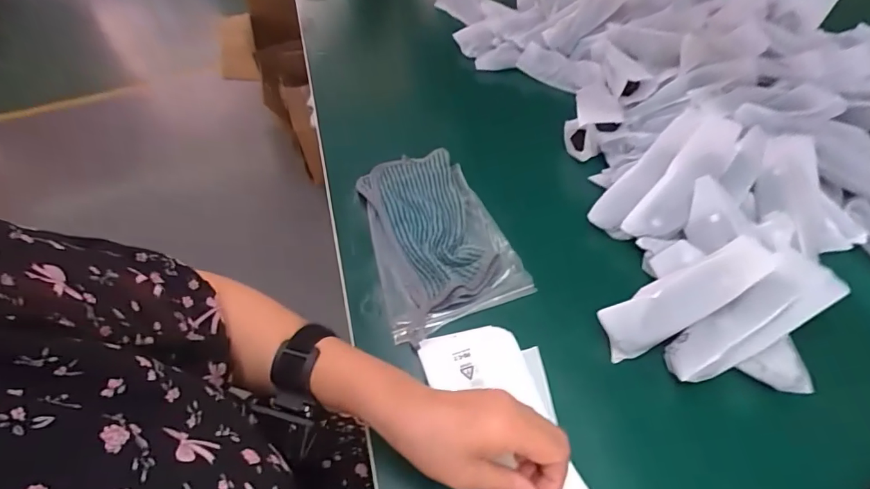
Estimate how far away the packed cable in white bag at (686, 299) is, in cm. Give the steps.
Edges: (608, 340), (772, 252)
Actual size ≈ 16.3 cm
Size in pixels = √((772 - 608)² + (340 - 252)²) = 186 px
Focal length ≈ 460 px
Distance from the camera = focal length · actual size / size in pixels = 460 · 16.3 / 186 = 40.3 cm
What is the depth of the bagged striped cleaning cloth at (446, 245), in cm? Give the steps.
Edges: (393, 160), (462, 317)
Actual size ≈ 19.2 cm
Size in pixels = √((462 - 393)² + (317 - 160)²) = 171 px
Distance from the camera = focal length · actual size / size in pixels = 460 · 19.2 / 171 = 51.6 cm
